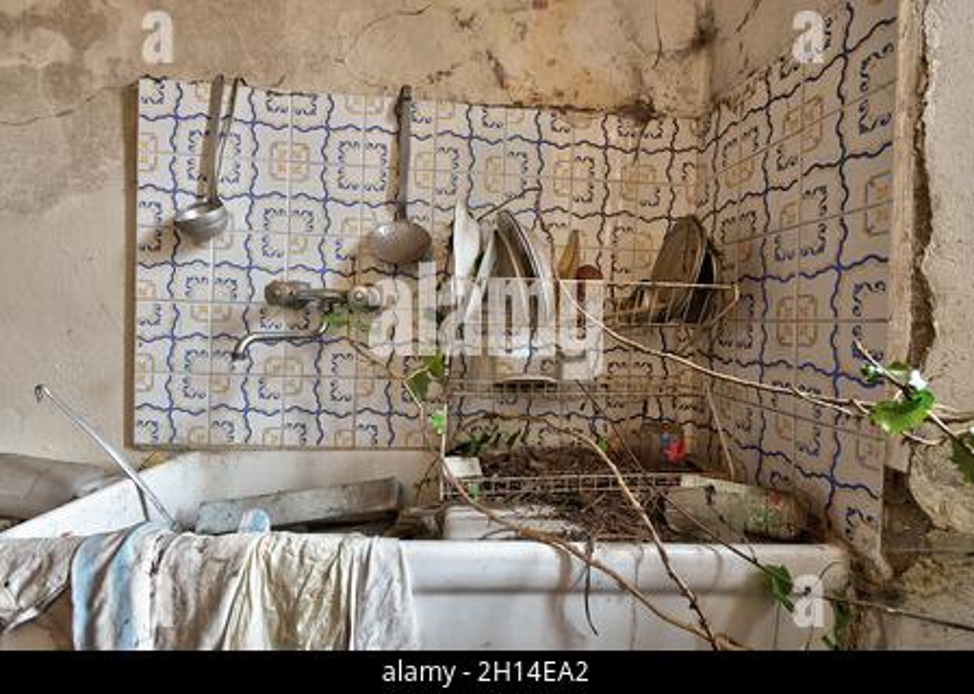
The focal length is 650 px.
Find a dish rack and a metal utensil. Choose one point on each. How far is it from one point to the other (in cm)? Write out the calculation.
Dish rack: pixel (597, 391), depth: about 119.9 cm
Metal utensil: pixel (402, 228), depth: about 115.8 cm
Gap in the image plane: about 46.2 cm
Depth gap = 119.9 - 115.8 = 4.1 cm
Distance = sqrt(gap in the image plane^2 + depth gap^2) = sqrt(46.2^2 + 4.1^2) = 46.4 cm
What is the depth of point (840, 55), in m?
0.84
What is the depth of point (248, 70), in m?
1.15
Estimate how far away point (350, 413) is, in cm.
117.4
